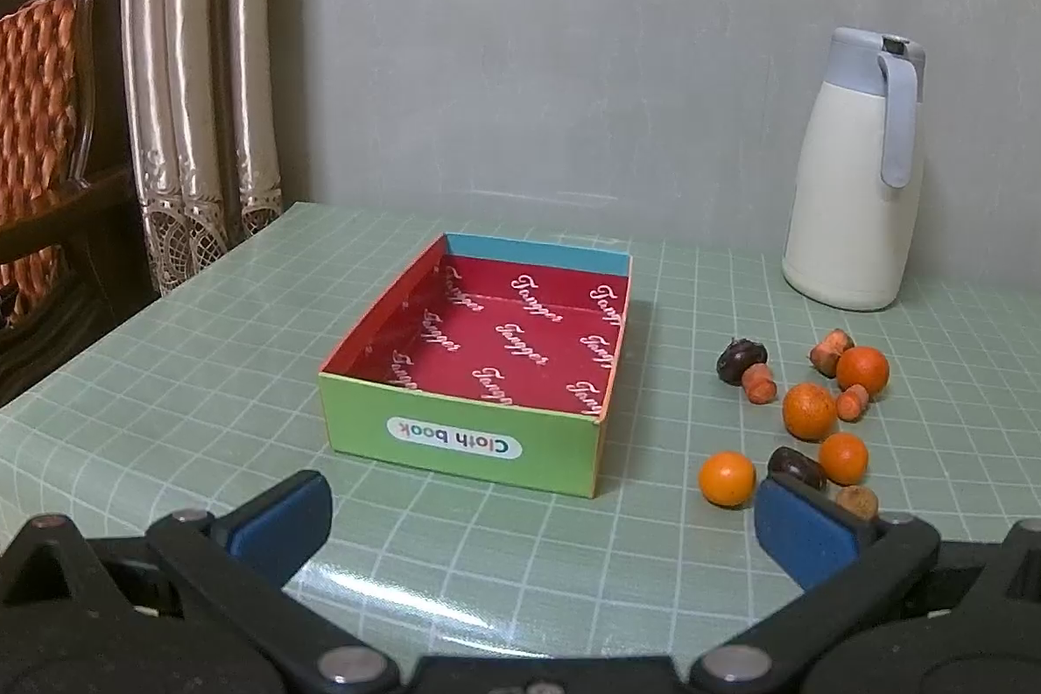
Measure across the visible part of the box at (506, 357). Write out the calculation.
Actual size ~ 19.1 cm
Opposite edges: (349, 331), (614, 376)
Size in pixels = sqrt((614 - 349)**2 + (376 - 331)**2) = 269 px
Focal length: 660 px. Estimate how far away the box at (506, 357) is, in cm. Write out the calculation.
Distance from the camera = focal length * actual size / size in pixels = 660 * 19.1 / 269 = 46.9 cm
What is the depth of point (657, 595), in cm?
29.6
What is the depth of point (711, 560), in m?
0.319
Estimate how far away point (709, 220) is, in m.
0.742
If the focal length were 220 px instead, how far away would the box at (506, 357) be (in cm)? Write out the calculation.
Distance from the camera = focal length * actual size / size in pixels = 220 * 19.1 / 269 = 15.6 cm
